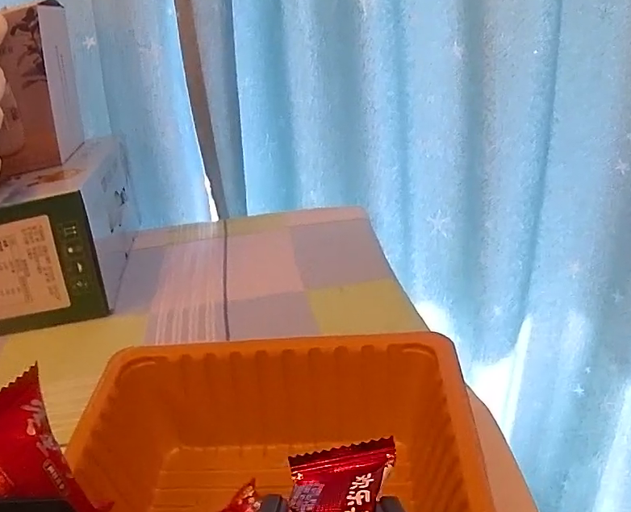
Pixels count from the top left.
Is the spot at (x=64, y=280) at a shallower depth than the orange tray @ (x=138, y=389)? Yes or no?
No.
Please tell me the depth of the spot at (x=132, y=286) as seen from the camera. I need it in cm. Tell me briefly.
Roughly 61.5 cm.
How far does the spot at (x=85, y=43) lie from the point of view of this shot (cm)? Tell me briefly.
That's 74.9 cm.
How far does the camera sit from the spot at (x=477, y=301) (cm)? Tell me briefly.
84.5 cm, roughly.
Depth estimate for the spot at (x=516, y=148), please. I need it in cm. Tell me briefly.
73.9 cm.
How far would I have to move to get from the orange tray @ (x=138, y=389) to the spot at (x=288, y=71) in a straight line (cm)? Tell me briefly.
That's roughly 54.9 cm.
